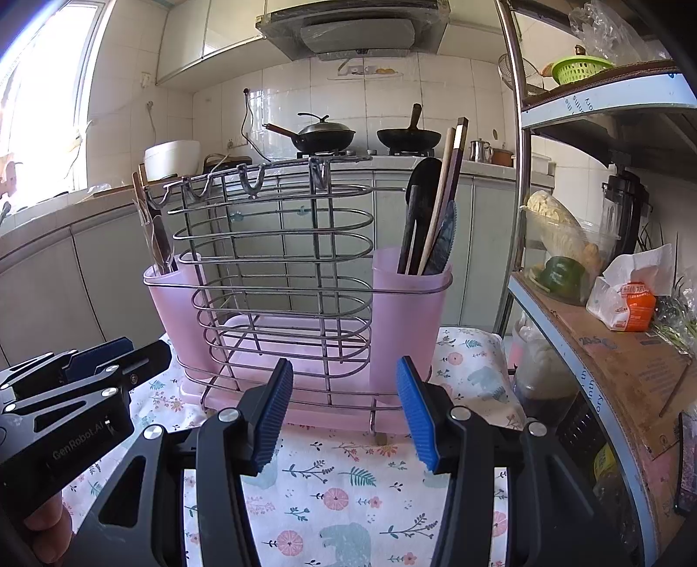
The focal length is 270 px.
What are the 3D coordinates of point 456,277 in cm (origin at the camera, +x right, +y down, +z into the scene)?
(45.4, -8.0, 105.0)

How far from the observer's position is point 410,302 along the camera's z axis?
0.555 feet

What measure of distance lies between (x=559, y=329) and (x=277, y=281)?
109.6 centimetres

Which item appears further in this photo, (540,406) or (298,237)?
(298,237)

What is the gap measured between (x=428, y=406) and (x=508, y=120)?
1.689 m

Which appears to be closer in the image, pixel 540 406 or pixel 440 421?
pixel 440 421

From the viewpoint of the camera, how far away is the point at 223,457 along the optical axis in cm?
5.7

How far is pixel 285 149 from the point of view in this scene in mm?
1427

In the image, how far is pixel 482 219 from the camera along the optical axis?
0.925 meters

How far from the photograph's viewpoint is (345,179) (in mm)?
958

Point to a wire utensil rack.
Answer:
(279, 271)

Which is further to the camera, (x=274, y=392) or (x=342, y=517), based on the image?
(x=342, y=517)

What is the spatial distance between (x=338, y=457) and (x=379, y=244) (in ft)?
3.007

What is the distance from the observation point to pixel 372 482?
0.187m

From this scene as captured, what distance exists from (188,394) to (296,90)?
169.1 centimetres

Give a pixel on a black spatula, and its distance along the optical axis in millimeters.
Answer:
(420, 204), 196 millimeters

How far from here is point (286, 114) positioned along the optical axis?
1.326 m

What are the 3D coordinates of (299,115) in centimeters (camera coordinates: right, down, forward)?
(-28.0, -107.4, 131.4)

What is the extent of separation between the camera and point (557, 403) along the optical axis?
19.31 inches
